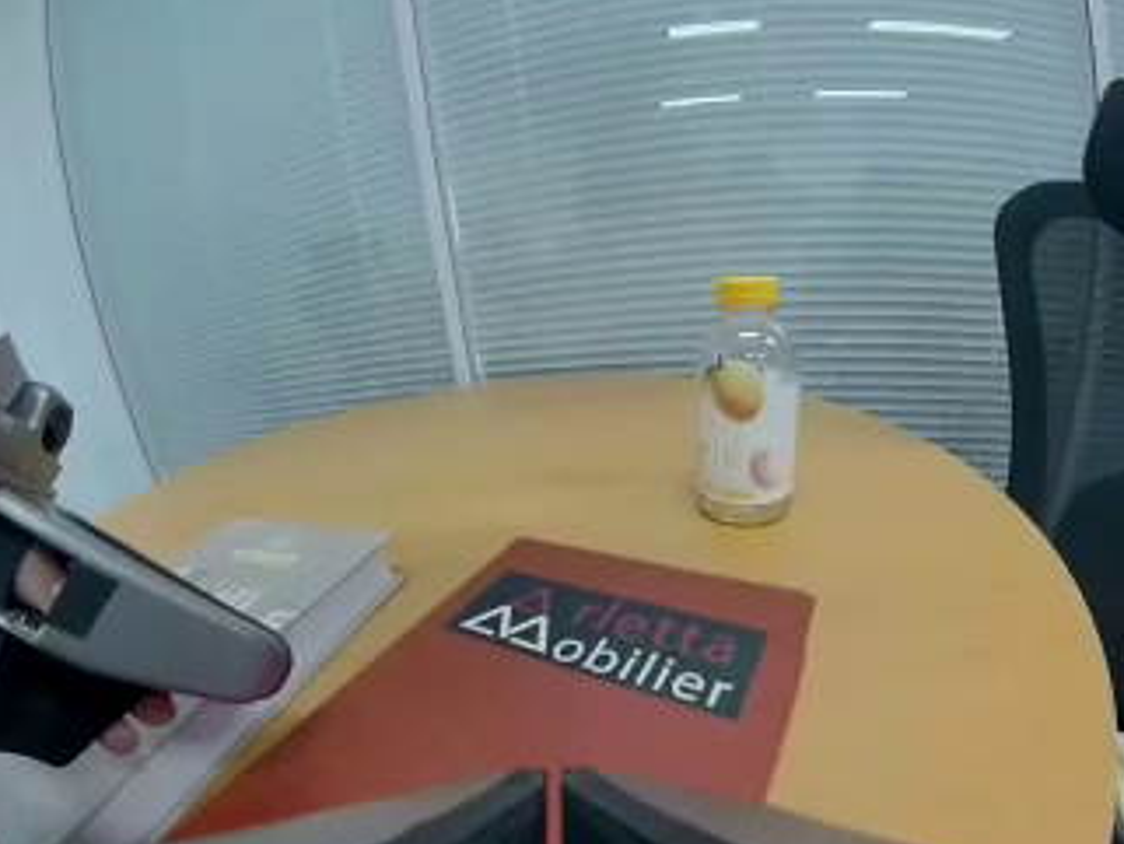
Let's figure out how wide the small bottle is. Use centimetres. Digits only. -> 6.1
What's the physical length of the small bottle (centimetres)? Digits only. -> 16.2
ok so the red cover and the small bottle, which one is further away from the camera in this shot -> small bottle
